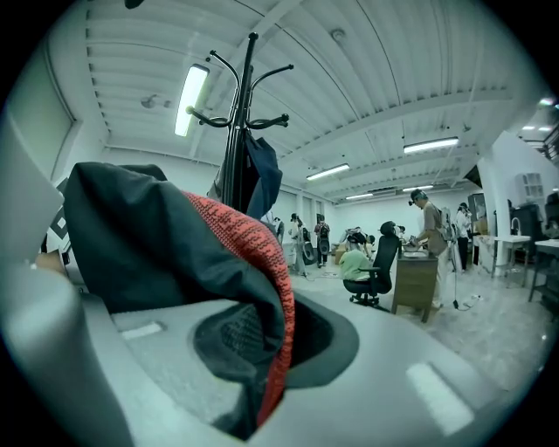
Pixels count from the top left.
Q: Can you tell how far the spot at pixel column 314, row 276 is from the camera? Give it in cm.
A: 302.0 centimeters
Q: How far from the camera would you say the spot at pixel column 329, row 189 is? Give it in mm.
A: 4353 millimeters
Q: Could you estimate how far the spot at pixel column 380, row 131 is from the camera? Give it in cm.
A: 182.7 centimeters
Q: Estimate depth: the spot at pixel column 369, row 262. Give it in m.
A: 1.547 meters
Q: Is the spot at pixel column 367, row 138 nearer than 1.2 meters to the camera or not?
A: no
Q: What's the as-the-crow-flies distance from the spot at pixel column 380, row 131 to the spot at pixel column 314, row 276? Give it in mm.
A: 3423 millimeters
